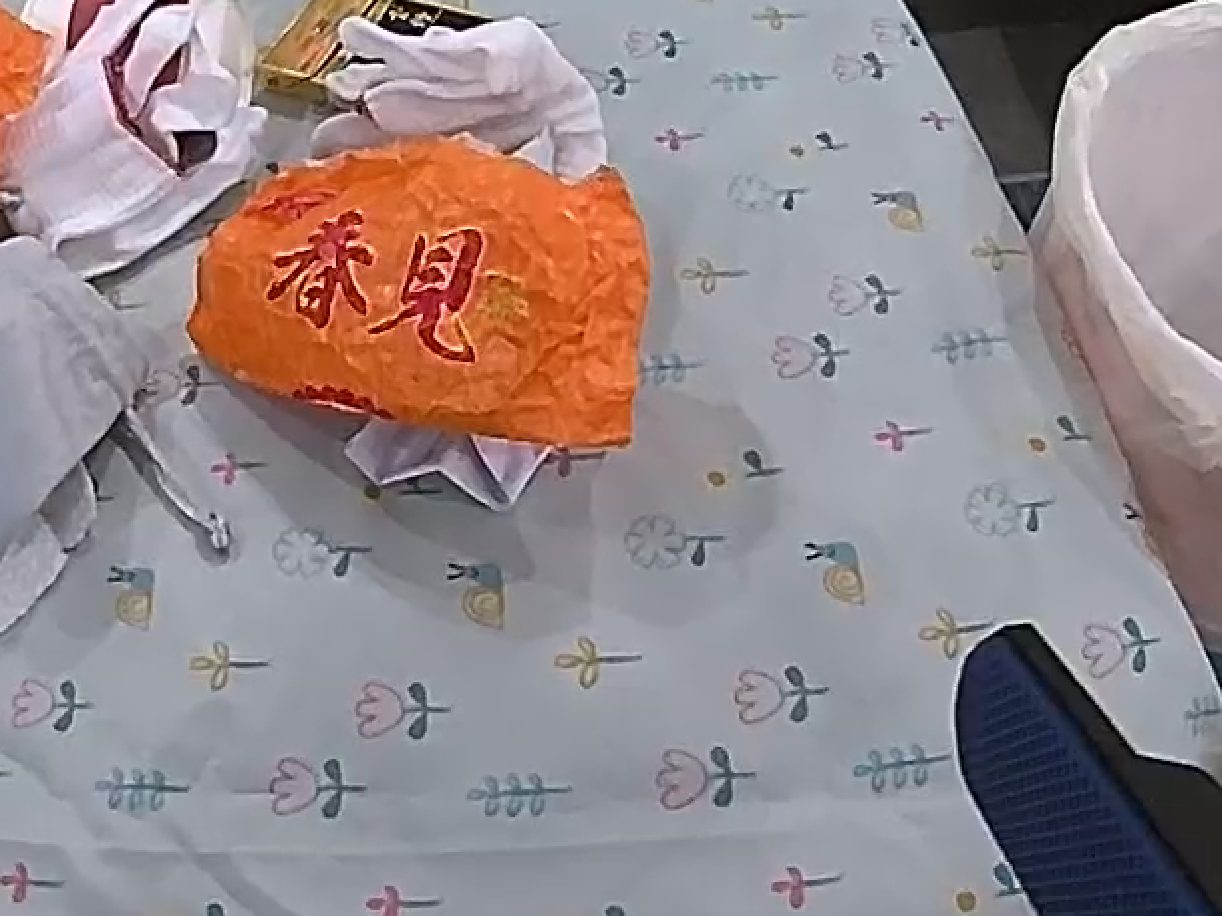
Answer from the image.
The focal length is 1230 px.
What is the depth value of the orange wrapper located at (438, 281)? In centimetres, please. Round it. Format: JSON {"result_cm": 31}
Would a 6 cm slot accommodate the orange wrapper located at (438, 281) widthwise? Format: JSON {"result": false}
